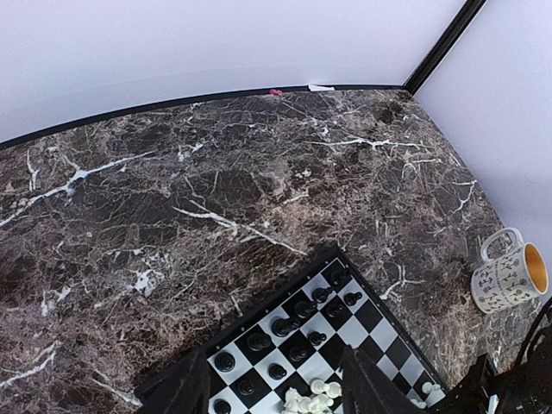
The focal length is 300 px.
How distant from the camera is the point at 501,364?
356 mm

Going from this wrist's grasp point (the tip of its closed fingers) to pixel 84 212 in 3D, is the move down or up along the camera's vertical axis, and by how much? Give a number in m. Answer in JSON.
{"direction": "up", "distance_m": 0.049}

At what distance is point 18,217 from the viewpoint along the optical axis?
26.7cm

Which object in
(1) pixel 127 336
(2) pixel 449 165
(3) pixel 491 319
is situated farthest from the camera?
(2) pixel 449 165

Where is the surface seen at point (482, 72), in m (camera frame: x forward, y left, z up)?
(0.546, -0.529, 0.335)

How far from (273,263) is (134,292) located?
0.160 m

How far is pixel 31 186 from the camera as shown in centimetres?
29.0

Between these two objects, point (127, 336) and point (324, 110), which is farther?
point (324, 110)

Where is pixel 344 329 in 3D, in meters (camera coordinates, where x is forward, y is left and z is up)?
(0.306, -0.085, -0.136)

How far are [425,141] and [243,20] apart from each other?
454mm

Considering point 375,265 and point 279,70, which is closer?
point 375,265

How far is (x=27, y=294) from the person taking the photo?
234 millimetres

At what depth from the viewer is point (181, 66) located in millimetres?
396

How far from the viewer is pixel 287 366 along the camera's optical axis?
26.9 cm

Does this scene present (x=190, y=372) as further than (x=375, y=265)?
No

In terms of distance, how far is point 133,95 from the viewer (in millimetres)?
394

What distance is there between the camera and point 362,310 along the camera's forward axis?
1.061ft

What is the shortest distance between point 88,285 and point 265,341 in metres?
0.192

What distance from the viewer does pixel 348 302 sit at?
32.0cm

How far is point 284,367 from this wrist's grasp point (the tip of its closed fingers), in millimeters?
202

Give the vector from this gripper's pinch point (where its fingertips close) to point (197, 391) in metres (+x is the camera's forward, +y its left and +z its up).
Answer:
(-0.021, 0.022, 0.003)

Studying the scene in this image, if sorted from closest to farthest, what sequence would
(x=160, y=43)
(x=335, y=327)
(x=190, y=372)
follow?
(x=190, y=372) < (x=335, y=327) < (x=160, y=43)

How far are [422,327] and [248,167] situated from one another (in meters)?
0.330

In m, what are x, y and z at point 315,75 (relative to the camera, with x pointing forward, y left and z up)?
(0.552, -0.094, 0.267)

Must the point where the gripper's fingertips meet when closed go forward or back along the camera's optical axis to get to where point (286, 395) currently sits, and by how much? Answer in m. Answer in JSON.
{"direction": "forward", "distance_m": 0.158}

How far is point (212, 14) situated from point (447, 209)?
0.514 m

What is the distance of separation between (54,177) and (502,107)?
88.6cm
